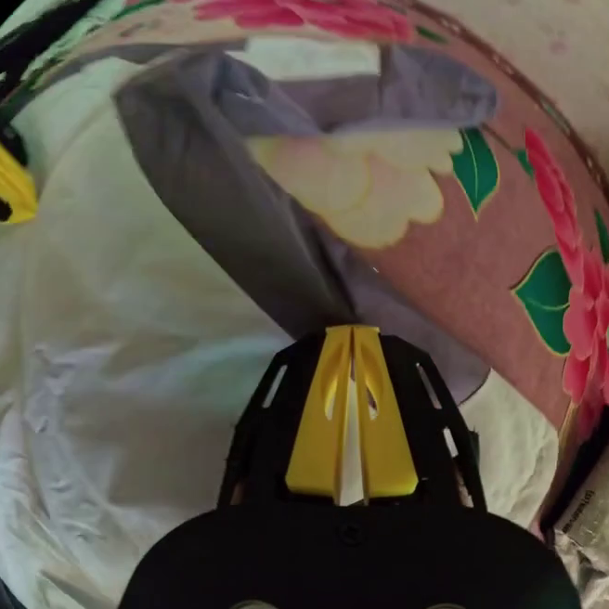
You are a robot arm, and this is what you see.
- How far apart, point to point, are the spot at (x=180, y=248) and the spot at (x=406, y=469), in cm? No need to be exact. Number only.
= 20
- Depth estimate for the spot at (x=406, y=469), please. Answer in cm. No need to be exact. Number only.
= 5
- Let me know the depth of the spot at (x=416, y=459). Answer in cm. No need to be exact. Number only.
= 6
- Which of the spot at (x=428, y=166) and the spot at (x=136, y=423) is the camera farther from?
= spot at (x=428, y=166)
- which of the spot at (x=154, y=533) and the spot at (x=341, y=114) does the camera see from farther away
= spot at (x=341, y=114)
- Give me the depth of the spot at (x=180, y=248). Answer in cm. No need to be exact. Number only.
= 19
